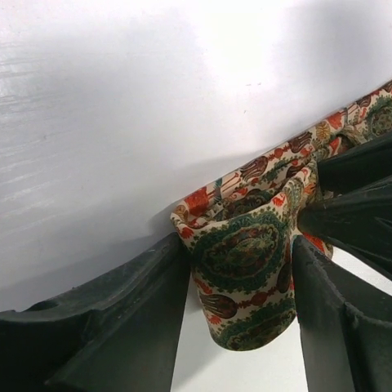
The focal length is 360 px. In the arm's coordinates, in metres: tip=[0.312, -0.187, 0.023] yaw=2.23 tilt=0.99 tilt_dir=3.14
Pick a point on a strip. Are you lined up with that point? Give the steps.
Strip: at (388, 114)
Where the gripper would land if it went straight down: (238, 239)
Offset right in the image ≈ 0.139 m
Offset up in the image ≈ 0.058 m
Image right, in the arm's axes = (cos(yaw), sin(yaw)) = (cos(2.23), sin(2.23)) = (-0.612, 0.790)
Image up, in the arm's axes = (-sin(yaw), cos(yaw)) = (-0.790, -0.612)
Move = offset right · image right + offset up · image up = 0.139 · (-0.612, 0.790) + 0.058 · (-0.790, -0.612) = (-0.131, 0.074) m
Goal = tip + move = (0.312, -0.187) + (-0.131, 0.074) = (0.181, -0.113) m
Length of the move = √((-0.131)² + 0.074²) = 0.150 m
Lined up (within 0.02 m)? 0.150 ≥ 0.02, so no
